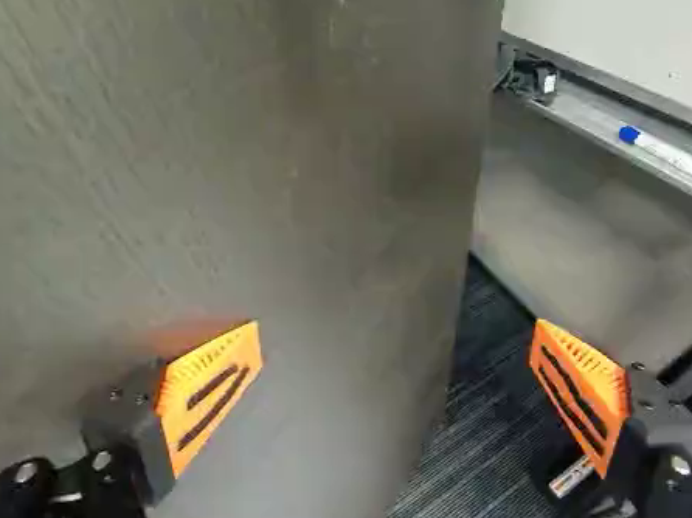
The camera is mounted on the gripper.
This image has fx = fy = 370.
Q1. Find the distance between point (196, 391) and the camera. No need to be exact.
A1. 6 inches.

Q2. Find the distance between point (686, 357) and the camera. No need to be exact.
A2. 26 inches.

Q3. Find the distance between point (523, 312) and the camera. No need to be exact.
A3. 43 inches.

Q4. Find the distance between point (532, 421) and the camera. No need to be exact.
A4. 36 inches.

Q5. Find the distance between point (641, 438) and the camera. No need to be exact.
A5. 4 inches.

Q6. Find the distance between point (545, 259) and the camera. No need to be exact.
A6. 36 inches.

